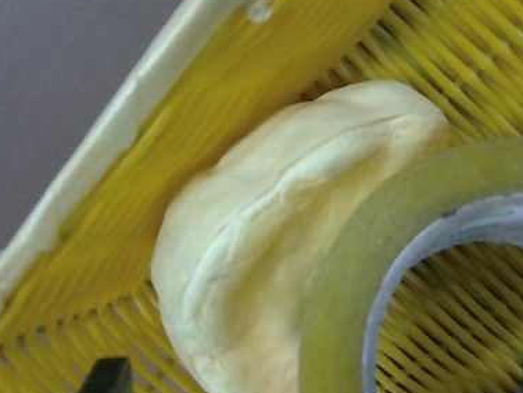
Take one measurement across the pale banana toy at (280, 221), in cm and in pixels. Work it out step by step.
Physical size: about 9.5 cm
Opposite edges: (195, 378), (356, 84)
Size in pixels = sqrt((356 - 195)^2 + (378 - 84)^2) = 335 px
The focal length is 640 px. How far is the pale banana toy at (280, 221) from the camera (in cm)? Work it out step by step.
Depth = focal length * physical size / size in pixels = 640 * 9.5 / 335 = 18.1 cm
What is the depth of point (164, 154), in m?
0.156
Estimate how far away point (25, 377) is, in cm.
18.8
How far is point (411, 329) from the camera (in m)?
0.224
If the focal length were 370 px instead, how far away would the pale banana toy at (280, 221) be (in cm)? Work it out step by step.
Depth = focal length * physical size / size in pixels = 370 * 9.5 / 335 = 10.5 cm
